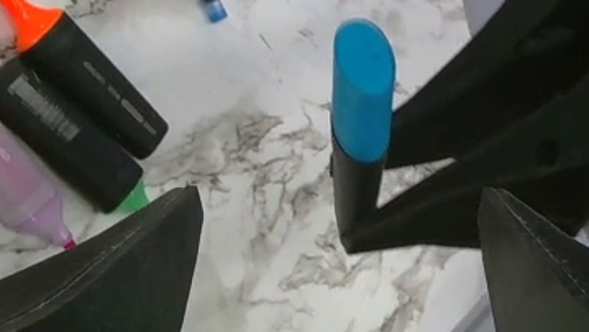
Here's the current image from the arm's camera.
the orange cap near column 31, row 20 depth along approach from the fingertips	0.12 m
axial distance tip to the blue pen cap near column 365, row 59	0.04 m
